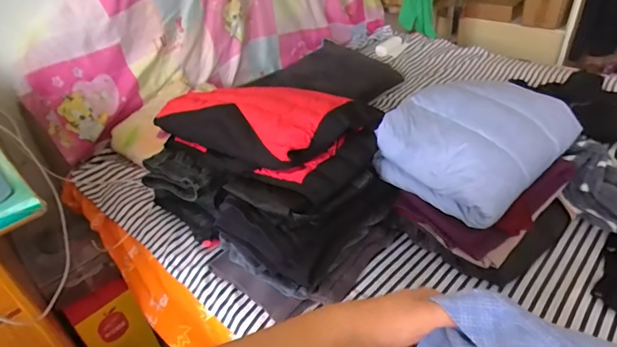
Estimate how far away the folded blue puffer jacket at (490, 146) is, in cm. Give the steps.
Opposite edges: (375, 130), (582, 130)
Real size ≈ 40.1 cm
Size in pixels = 582 - 375 = 207 px
Focal length ≈ 400 px
Distance = focal length × real size / size in pixels = 400 × 40.1 / 207 = 77.5 cm
